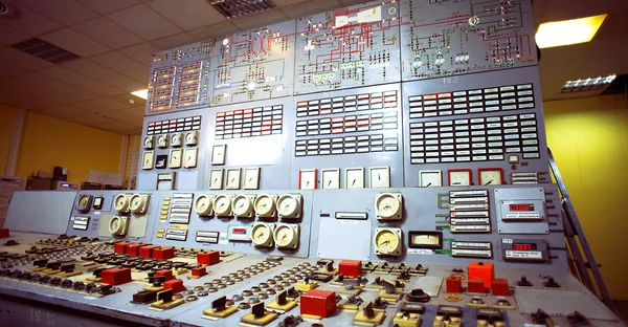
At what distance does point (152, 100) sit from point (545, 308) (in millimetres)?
3740

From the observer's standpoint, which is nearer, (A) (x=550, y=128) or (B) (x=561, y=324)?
(B) (x=561, y=324)

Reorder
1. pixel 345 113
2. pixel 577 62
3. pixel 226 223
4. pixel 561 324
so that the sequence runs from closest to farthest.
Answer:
pixel 561 324 → pixel 226 223 → pixel 345 113 → pixel 577 62

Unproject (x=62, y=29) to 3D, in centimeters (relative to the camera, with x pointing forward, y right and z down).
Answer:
(357, -270, -143)

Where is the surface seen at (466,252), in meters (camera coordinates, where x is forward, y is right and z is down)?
(1.57, 0.72, 0.42)

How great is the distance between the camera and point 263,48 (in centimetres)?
313

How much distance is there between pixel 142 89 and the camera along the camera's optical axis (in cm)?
513

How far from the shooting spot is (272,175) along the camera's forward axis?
280 cm

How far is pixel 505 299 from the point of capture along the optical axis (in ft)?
3.57

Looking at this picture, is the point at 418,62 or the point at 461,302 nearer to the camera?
the point at 461,302

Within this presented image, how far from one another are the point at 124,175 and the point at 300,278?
775cm

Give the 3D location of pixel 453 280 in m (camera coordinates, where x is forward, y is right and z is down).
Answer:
(1.18, 0.49, 0.41)

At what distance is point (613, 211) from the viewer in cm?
468

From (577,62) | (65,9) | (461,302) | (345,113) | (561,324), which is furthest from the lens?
(577,62)

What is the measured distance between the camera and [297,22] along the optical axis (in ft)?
9.98

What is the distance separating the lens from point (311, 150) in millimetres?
2684

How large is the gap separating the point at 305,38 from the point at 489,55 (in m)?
1.49

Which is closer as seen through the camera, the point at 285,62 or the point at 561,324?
the point at 561,324

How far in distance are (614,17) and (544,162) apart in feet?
7.52

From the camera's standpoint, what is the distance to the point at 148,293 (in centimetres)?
115

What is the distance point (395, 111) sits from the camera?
249 cm

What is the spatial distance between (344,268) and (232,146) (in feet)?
6.21

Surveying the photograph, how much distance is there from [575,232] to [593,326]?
1180mm
